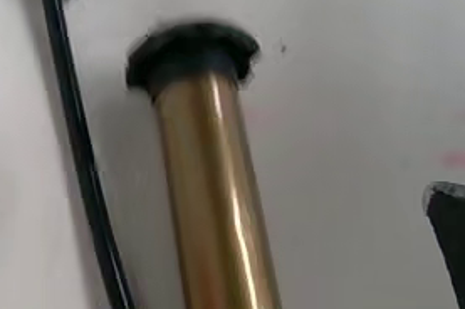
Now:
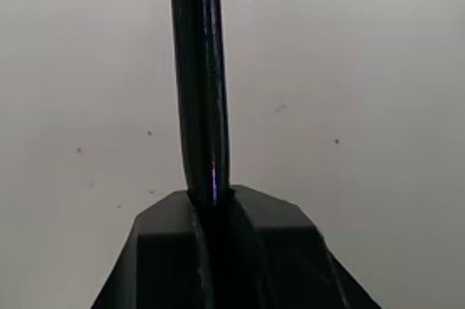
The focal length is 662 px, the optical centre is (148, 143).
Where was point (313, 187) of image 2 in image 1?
[288, 6]
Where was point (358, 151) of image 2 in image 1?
out of view
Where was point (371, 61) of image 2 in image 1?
out of view
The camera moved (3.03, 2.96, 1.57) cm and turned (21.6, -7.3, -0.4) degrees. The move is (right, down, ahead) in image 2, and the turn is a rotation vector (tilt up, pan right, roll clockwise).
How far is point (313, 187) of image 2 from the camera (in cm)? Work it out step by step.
In image 1: (288, 6)
Lens distortion: small
Corrected for the turn = (288, 6) rotated by (-21.6, 7.3, 0.4) degrees = (379, 260)
Shift in y = 260 − 187 = 73 px
Pixels from centre = 260 − 143 = 117 px
Depth = (focal length × move down − pixels from centre × move ahead) ÷ shift = (662 × 2.96 − 117 × 1.57) ÷ 73 = (1959.52 − 183.69) ÷ 73 = 1775.83 ÷ 73 = 24.3 cm
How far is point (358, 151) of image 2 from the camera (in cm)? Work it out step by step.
In image 1: out of view, so can't triangulate
Estimated depth ≈ 25.8 cm
